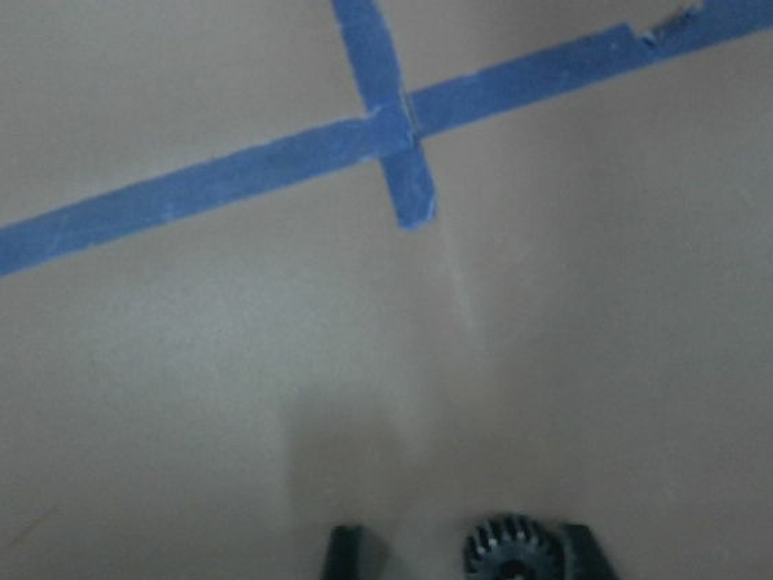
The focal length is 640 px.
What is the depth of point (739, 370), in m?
0.148
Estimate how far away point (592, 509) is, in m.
0.153
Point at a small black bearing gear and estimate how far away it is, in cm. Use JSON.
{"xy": [511, 555], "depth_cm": 14.6}
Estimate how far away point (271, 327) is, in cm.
14.5
